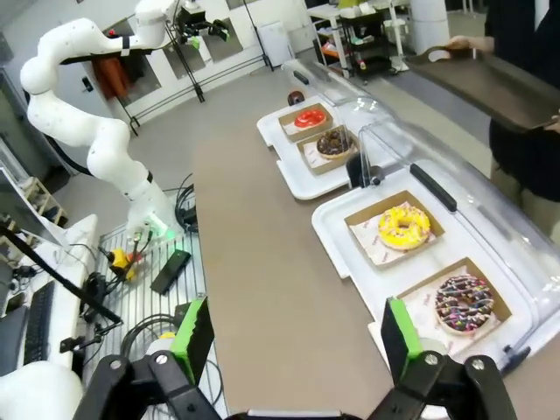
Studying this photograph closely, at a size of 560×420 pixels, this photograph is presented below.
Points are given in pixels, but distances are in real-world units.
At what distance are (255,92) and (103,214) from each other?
2.11 m

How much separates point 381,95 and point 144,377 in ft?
9.65

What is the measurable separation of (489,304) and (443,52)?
61.4 centimetres

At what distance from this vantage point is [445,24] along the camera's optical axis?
252.4cm

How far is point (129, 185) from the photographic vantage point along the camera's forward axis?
88.4 centimetres

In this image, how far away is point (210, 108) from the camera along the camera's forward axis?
353.6cm

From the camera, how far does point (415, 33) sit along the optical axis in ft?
9.00

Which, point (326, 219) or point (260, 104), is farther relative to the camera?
point (260, 104)

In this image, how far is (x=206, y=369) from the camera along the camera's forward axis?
25.84 inches

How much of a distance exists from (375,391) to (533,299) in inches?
10.21

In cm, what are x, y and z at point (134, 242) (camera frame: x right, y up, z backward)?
(-50.3, -8.7, -101.1)

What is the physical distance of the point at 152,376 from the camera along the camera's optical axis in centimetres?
9.6

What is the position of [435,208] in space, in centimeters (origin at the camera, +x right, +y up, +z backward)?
(30.4, 1.7, -57.6)

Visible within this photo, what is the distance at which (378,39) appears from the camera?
273.1 centimetres

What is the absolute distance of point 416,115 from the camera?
2.28 meters

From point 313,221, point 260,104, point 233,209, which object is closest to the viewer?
point 313,221

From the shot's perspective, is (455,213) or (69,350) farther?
(69,350)

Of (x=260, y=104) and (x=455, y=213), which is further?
(x=260, y=104)

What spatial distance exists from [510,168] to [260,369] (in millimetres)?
819

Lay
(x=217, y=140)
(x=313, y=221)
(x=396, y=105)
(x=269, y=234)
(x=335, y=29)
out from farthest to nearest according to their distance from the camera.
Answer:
1. (x=335, y=29)
2. (x=396, y=105)
3. (x=217, y=140)
4. (x=269, y=234)
5. (x=313, y=221)

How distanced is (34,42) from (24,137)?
4.469 feet

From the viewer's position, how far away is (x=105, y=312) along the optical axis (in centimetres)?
68.0

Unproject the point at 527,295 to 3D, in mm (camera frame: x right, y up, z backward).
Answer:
(249, -79, -245)
